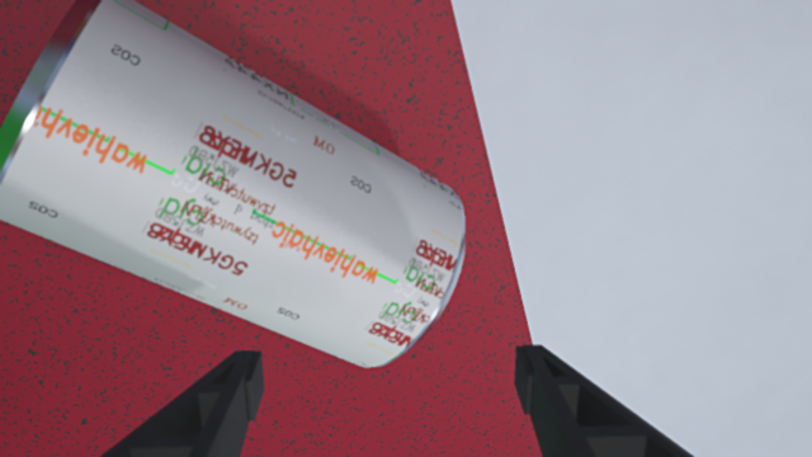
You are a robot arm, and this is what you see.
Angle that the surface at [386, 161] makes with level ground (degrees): 82
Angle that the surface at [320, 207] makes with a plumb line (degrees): 54
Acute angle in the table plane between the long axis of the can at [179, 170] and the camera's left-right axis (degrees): 36
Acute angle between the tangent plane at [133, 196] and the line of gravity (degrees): 85
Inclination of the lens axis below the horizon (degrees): 58
